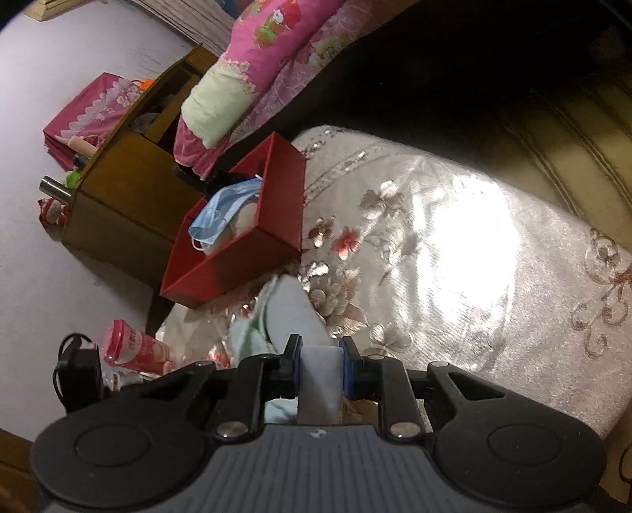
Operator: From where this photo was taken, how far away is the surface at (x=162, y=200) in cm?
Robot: 93.4 centimetres.
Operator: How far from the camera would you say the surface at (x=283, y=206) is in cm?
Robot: 34.7 centimetres.
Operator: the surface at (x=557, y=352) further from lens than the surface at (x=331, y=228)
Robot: No.
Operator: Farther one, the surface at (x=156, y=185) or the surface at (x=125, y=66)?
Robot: The surface at (x=125, y=66).
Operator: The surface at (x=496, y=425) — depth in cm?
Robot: 5.1 centimetres.
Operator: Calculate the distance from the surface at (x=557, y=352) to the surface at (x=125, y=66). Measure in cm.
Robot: 249.2 centimetres.
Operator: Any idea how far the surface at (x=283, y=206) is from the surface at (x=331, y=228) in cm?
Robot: 6.7 centimetres.
